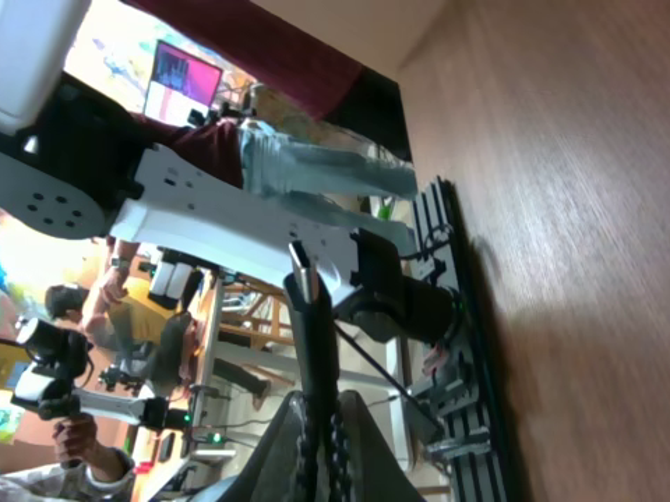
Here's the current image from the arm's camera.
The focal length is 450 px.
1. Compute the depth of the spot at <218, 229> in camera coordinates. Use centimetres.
Approx. 34.1 cm.
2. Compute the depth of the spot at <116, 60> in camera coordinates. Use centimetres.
Approx. 240.8 cm.
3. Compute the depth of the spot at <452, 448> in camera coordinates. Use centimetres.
Approx. 42.2 cm.
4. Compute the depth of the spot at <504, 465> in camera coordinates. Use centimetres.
Approx. 38.6 cm.
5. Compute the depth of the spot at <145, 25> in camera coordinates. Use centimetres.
Approx. 231.7 cm.
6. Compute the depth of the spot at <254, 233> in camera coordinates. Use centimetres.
Approx. 35.4 cm.
